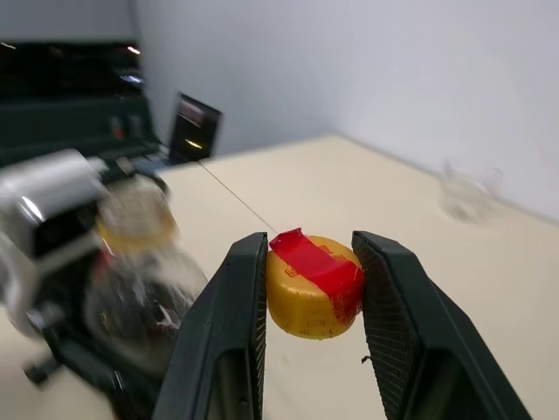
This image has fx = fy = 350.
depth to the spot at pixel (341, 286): 0.080 m.
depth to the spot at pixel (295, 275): 0.084 m.
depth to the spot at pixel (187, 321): 0.064 m.
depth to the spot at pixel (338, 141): 0.840 m.
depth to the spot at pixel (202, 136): 0.900 m.
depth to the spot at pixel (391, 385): 0.070 m.
